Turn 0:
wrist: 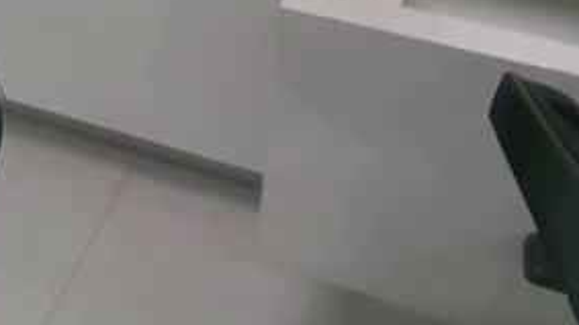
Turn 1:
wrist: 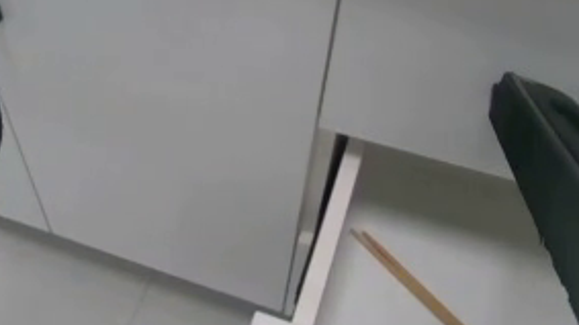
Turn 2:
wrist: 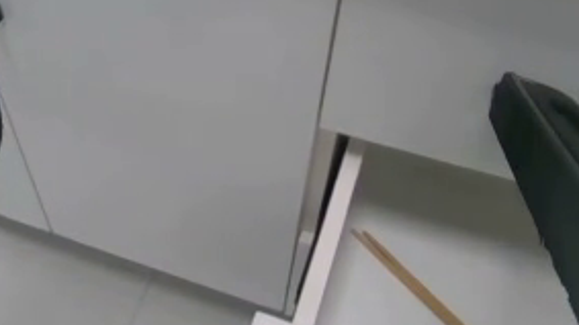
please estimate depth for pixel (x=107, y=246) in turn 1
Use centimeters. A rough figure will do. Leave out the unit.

95

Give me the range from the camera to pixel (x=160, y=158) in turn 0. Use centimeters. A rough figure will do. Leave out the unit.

82

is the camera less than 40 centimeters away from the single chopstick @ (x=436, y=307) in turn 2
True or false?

False.

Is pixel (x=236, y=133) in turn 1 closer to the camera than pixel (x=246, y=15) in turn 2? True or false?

False.

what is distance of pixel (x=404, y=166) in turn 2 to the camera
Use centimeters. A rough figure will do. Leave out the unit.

84

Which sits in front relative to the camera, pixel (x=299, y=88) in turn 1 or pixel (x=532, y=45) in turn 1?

pixel (x=532, y=45) in turn 1

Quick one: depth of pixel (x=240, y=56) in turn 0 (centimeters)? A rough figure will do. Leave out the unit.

58

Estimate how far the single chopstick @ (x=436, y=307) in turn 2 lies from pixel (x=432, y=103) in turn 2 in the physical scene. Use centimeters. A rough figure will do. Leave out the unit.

25

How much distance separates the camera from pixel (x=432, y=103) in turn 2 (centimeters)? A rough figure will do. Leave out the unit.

58

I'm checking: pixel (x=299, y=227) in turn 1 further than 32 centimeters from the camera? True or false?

True.

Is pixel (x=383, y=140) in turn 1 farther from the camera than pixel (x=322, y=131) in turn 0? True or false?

True.

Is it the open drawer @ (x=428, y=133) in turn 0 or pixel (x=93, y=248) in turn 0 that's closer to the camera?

open drawer @ (x=428, y=133) in turn 0

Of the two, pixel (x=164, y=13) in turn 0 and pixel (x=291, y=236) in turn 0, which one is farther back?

pixel (x=164, y=13) in turn 0

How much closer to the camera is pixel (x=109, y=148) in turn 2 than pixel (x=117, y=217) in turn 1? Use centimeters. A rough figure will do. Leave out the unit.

12

